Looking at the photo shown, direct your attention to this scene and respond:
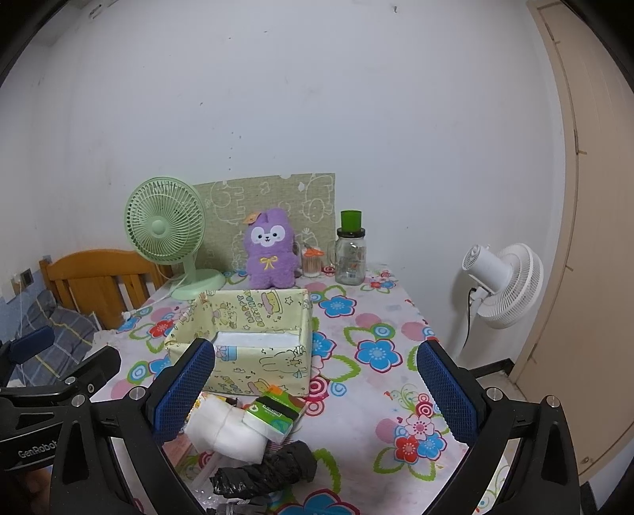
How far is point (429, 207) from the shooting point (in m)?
0.70

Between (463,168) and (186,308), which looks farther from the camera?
(463,168)

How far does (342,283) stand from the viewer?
25.16 inches

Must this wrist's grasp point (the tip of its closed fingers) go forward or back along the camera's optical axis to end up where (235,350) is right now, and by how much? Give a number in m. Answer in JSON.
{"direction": "forward", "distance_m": 0.144}

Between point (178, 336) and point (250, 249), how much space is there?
0.36 m

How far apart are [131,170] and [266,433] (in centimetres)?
86.3

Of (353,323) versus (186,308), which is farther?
(186,308)

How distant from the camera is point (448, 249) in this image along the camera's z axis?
753 mm

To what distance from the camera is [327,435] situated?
0.836 ft

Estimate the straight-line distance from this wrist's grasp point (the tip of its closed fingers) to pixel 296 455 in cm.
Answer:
17.2

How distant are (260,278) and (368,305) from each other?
0.905 feet

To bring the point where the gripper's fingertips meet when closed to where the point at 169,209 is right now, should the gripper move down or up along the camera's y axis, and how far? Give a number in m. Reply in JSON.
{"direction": "up", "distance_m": 0.174}

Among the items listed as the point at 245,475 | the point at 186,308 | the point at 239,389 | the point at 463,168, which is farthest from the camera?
the point at 463,168

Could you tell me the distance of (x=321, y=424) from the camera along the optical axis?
0.889 ft

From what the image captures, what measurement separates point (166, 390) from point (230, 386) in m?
0.27

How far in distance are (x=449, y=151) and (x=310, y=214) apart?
49.8 centimetres

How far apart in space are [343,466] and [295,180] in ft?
2.18

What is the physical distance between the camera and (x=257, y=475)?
0.575ft

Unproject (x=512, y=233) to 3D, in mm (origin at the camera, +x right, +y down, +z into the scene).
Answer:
(790, -153, 729)

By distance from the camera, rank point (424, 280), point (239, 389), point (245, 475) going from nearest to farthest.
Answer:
point (245, 475)
point (239, 389)
point (424, 280)

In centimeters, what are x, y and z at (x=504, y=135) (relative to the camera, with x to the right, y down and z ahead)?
(69.4, -49.9, 58.6)

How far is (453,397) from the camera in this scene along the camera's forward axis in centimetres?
6.9

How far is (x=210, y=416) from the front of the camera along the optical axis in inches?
9.02

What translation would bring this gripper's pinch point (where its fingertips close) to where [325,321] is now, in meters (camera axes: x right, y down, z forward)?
(0.019, 0.065, 0.358)

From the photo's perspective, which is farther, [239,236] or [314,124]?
[239,236]

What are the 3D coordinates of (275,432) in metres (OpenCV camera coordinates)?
(-0.043, 0.176, 0.222)

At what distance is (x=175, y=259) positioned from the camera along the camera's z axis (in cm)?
53.2
